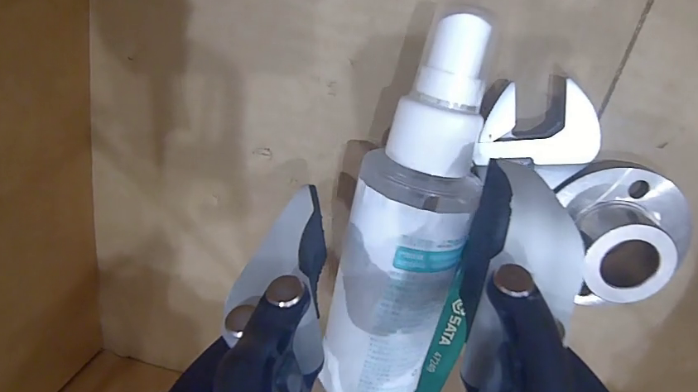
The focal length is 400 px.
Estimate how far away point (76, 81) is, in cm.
12.9
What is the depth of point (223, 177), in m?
0.14
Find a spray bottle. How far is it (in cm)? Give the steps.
Location: (418, 187)
Endpoints: (354, 199), (469, 225)
Size in pixels = sqrt((469 - 354)^2 + (225 - 199)^2) = 118 px
Actual size: about 3.4 cm
Distance from the camera = focal length * actual size / size in pixels = 400 * 3.4 / 118 = 11.5 cm
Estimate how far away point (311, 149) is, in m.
0.14
